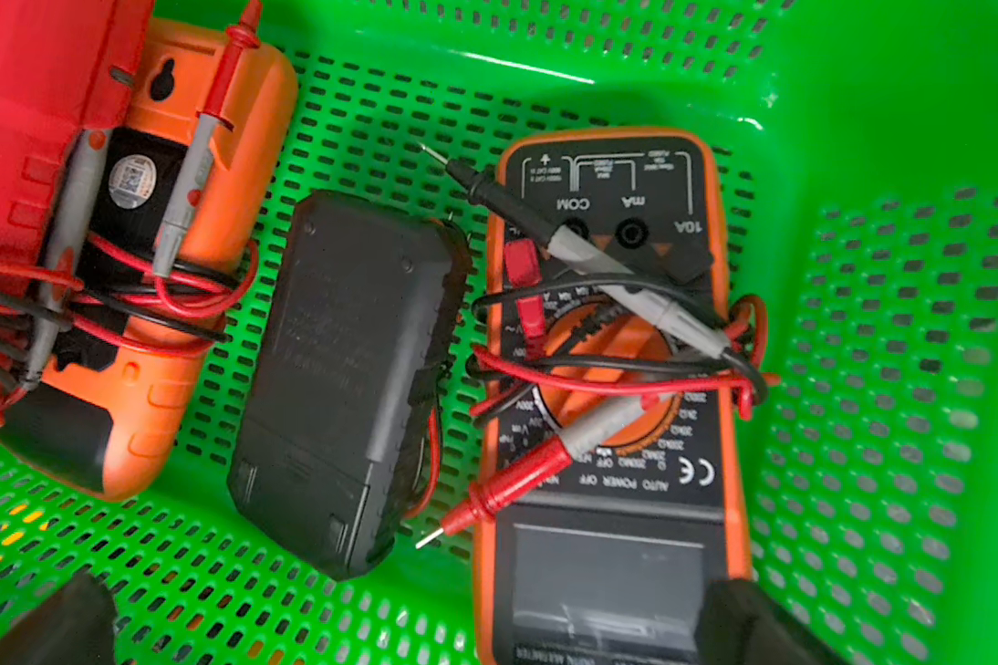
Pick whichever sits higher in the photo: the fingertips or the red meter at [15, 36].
The red meter at [15, 36]
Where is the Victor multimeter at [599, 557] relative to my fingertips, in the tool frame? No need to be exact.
Right by 53 mm, down by 72 mm, forward by 66 mm
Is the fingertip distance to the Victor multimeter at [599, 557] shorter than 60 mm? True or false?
False
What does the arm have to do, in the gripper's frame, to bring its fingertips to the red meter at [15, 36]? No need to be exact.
Left by 117 mm, up by 61 mm, forward by 119 mm
